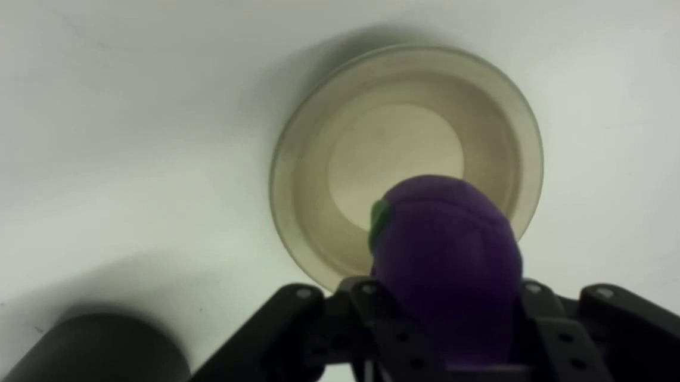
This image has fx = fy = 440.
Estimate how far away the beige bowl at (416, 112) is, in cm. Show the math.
Actual size ≈ 15.3 cm
Opposite edges: (270, 193), (535, 119)
Size in pixels = √((535 − 270)² + (193 − 119)²) = 275 px
Distance = focal length × actual size ÷ size in pixels = 440 × 15.3 ÷ 275 = 24.5 cm
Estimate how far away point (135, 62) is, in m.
0.24
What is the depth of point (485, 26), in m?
0.26
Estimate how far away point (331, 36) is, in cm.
24.9
